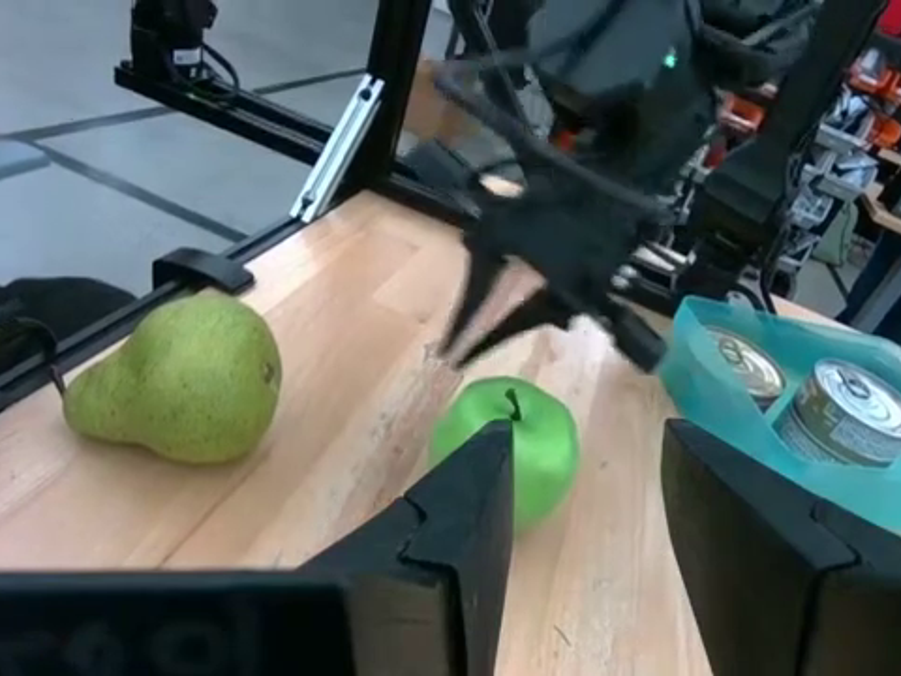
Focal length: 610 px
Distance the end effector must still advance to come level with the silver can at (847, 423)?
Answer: 28.7 centimeters.
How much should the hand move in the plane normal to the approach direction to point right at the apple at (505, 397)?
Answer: Left 2.1 centimeters, down 8.0 centimeters.
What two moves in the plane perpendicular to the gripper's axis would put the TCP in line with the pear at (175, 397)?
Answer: Left 16.4 centimeters, down 5.9 centimeters.
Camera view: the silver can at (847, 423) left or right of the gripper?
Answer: Right.
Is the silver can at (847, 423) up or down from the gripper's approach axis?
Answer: Down.
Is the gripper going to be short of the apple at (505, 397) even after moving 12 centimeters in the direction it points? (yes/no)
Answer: Yes.
